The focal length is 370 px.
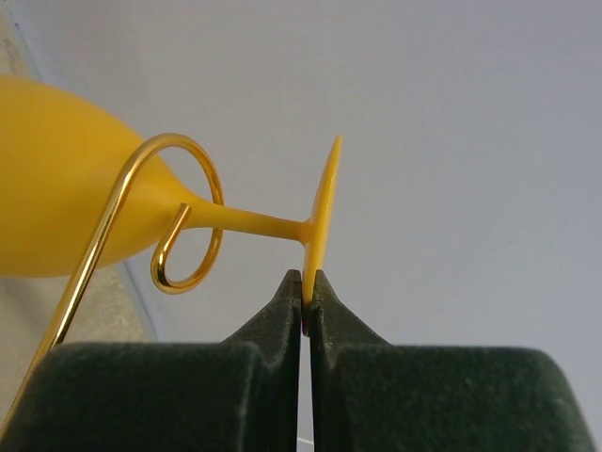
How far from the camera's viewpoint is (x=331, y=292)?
11.2cm

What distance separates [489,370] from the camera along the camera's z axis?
0.107ft

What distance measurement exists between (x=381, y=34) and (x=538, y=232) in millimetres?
215

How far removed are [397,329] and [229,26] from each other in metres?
0.355

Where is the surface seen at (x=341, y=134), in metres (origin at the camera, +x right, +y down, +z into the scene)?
(0.030, -0.084, 0.321)

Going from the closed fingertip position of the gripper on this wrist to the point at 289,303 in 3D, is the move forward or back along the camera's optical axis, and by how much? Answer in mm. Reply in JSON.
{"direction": "back", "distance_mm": 49}

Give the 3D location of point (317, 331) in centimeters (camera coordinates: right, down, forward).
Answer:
(0.2, 2.3, 8.3)

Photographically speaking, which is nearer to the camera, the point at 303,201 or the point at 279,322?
the point at 279,322

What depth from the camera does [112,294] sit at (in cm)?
45.8

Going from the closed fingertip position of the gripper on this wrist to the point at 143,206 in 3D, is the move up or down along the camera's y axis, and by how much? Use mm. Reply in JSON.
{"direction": "up", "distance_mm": 24}

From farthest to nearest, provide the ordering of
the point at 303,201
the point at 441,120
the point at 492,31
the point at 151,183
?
the point at 303,201, the point at 441,120, the point at 492,31, the point at 151,183

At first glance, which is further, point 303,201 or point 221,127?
point 303,201

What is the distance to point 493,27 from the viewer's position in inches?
9.89

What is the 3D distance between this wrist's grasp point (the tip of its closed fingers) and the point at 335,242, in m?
0.240

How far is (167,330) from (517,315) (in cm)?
46.5

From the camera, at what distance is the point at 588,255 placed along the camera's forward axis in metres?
0.322

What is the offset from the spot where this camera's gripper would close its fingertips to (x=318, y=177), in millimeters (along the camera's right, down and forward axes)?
(12, -66, 201)

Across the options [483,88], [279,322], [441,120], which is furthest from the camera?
[441,120]

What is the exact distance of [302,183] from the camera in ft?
1.176

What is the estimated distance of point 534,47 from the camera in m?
0.252

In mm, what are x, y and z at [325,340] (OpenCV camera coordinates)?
(4, 22, 75)

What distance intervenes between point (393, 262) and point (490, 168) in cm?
13.1

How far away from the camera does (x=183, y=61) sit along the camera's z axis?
31.9cm

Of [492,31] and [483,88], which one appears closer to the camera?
[492,31]

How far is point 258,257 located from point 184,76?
0.203 metres

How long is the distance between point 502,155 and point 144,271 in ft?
1.436

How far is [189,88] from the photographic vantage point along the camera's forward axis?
1.088 ft
